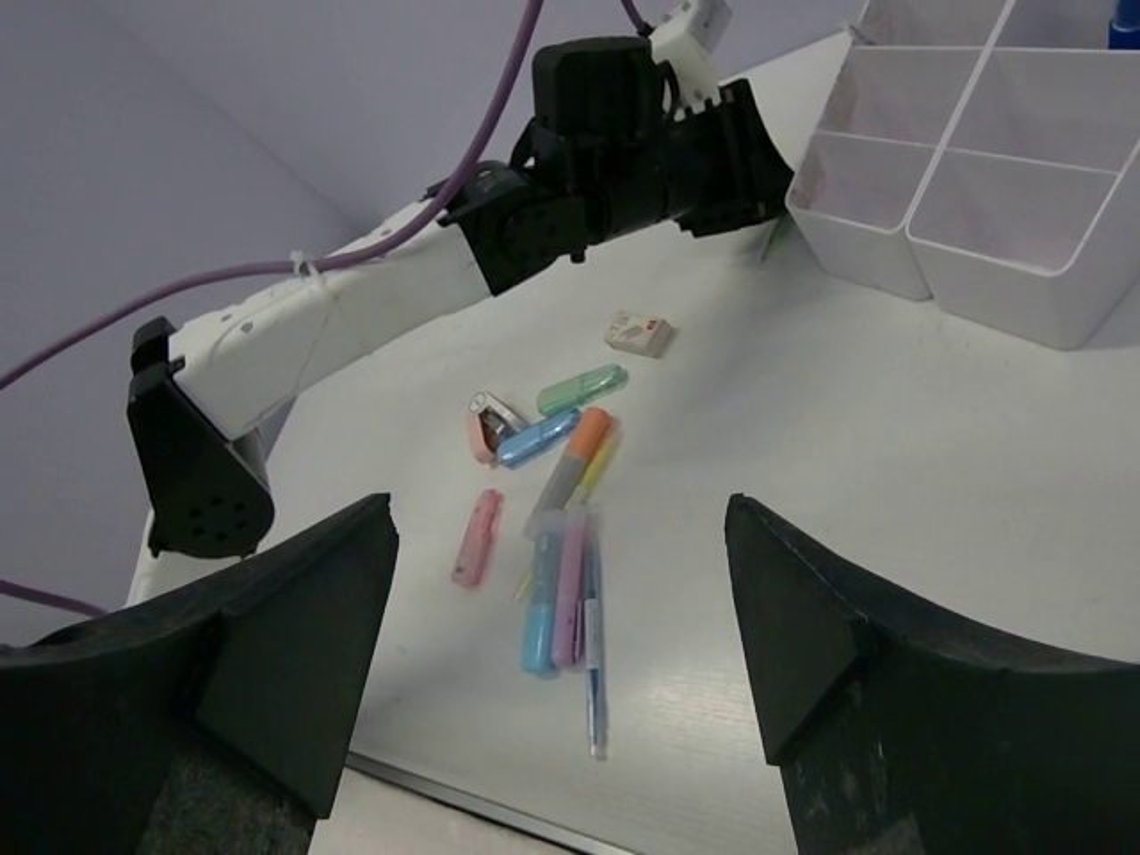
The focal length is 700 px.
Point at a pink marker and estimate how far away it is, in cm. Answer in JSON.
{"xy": [472, 560], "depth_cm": 56.6}
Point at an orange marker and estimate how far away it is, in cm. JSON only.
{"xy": [595, 423], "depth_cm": 55.6}
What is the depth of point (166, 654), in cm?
7.0
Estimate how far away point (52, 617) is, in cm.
74.7
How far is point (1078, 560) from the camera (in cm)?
33.7
